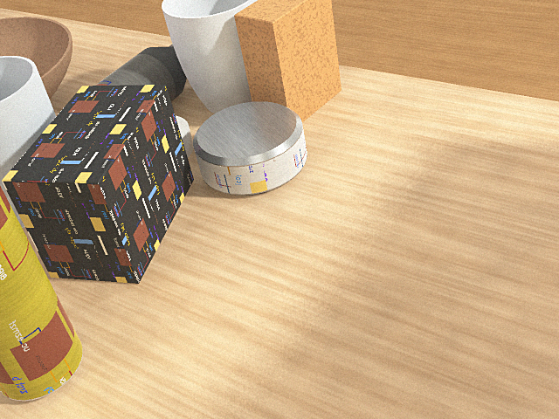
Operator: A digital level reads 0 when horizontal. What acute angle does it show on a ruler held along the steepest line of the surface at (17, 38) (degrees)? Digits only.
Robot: 54
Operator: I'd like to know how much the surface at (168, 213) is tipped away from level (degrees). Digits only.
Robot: 90
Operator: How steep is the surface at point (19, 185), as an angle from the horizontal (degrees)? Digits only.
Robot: 88
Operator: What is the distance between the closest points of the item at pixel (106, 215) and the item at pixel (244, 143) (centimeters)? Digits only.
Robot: 0.7
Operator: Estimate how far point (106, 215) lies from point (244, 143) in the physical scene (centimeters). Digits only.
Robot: 12.8
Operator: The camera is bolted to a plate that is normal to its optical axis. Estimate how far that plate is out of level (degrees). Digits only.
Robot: 51
